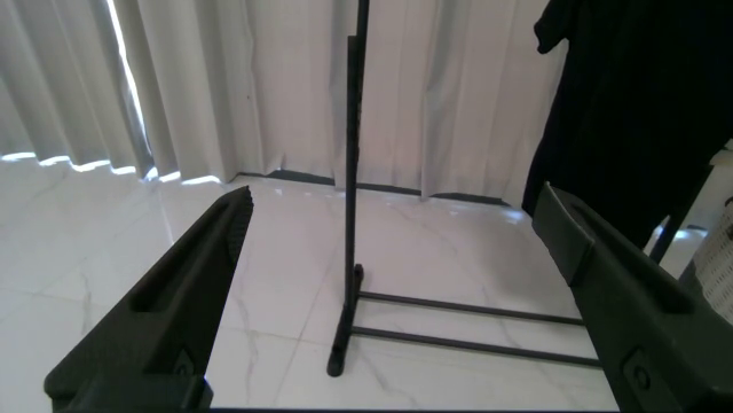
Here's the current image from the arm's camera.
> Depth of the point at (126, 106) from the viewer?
1596 millimetres.
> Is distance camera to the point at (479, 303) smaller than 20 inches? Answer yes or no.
No.
